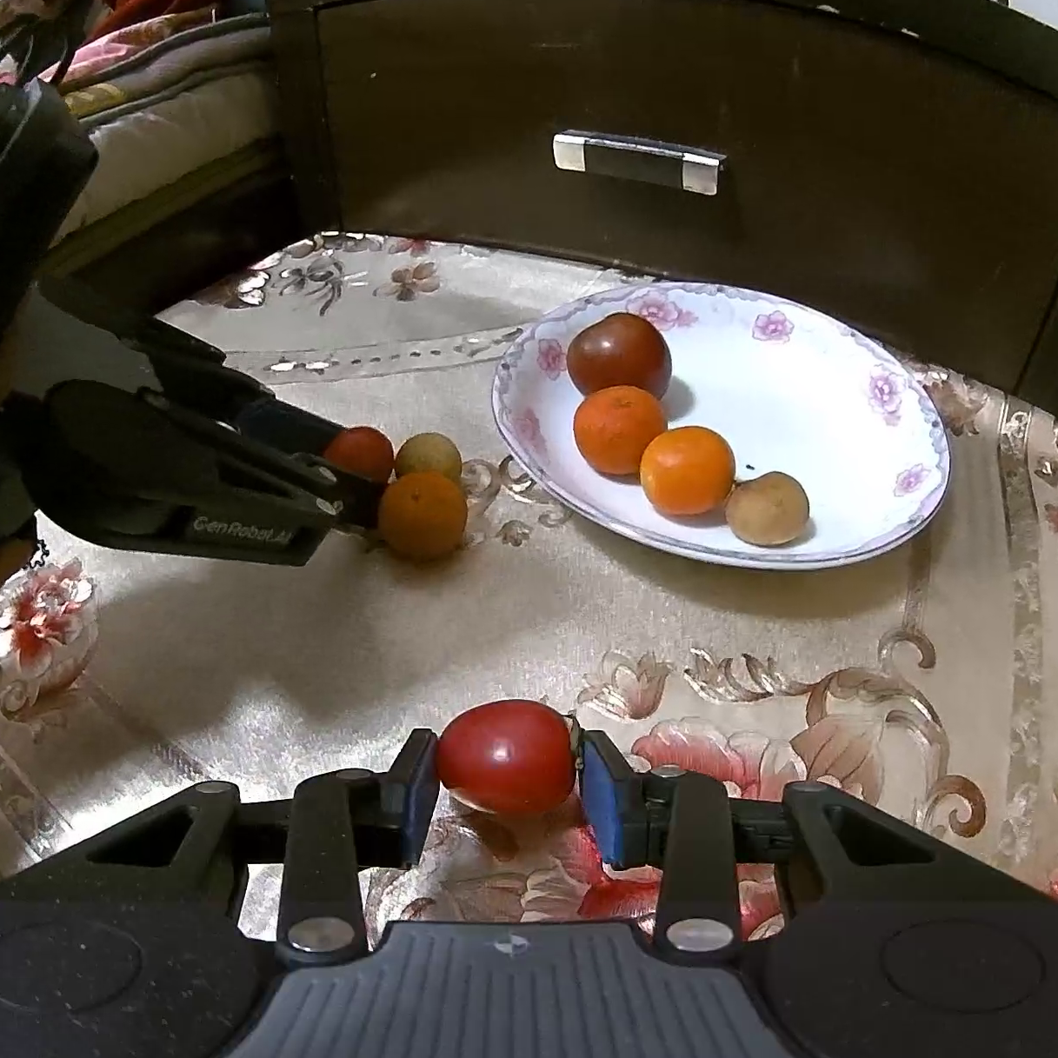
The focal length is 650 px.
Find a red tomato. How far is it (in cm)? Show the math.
Location: (504, 755)
Edge pixels: (505, 700), (505, 814)
Apparent size = 814 − 700 = 114 px
True size ≈ 2.4 cm
Depth = focal length × true size ÷ apparent size = 650 × 2.4 ÷ 114 = 13.7 cm
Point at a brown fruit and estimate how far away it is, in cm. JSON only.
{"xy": [621, 351], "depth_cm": 23.5}
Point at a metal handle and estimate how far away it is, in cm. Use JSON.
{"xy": [635, 158], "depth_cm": 26.3}
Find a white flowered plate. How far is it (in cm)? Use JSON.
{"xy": [804, 398], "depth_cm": 25.6}
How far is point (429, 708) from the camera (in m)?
0.19
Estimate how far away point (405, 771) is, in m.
0.11
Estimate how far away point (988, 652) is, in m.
0.18
